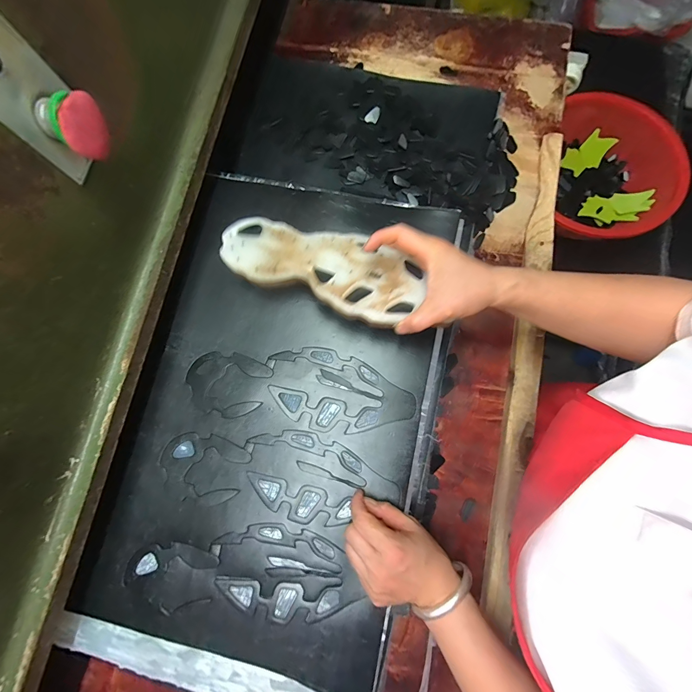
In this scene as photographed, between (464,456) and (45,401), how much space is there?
0.451m

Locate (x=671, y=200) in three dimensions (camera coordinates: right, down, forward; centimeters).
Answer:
(79.3, -35.5, 80.4)

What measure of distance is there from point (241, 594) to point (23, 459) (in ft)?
0.816

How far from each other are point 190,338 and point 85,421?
0.446ft

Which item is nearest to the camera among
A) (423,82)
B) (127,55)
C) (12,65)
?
(12,65)

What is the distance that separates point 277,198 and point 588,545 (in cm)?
47.1

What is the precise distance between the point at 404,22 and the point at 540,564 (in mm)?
764

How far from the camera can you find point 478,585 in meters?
0.387

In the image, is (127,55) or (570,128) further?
(570,128)

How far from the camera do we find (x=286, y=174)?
509mm

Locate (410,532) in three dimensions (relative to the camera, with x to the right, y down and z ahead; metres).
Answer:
(0.065, 0.188, 0.333)

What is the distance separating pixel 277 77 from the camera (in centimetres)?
52.1

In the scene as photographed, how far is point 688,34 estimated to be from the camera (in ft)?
3.657

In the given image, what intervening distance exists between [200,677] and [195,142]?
0.595 meters

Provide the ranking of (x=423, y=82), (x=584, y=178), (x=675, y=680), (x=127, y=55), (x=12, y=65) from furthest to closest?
(x=584, y=178), (x=423, y=82), (x=127, y=55), (x=12, y=65), (x=675, y=680)

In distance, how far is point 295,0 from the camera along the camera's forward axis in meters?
0.564

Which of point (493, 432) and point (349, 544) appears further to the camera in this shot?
point (493, 432)

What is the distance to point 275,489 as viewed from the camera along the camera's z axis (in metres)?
0.378

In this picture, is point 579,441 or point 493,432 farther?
point 493,432

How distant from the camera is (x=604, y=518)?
0.215 metres

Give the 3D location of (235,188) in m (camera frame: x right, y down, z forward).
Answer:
(-0.152, -0.217, 0.455)

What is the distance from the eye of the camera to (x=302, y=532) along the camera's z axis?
0.367 metres

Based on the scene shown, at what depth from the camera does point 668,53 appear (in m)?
0.997
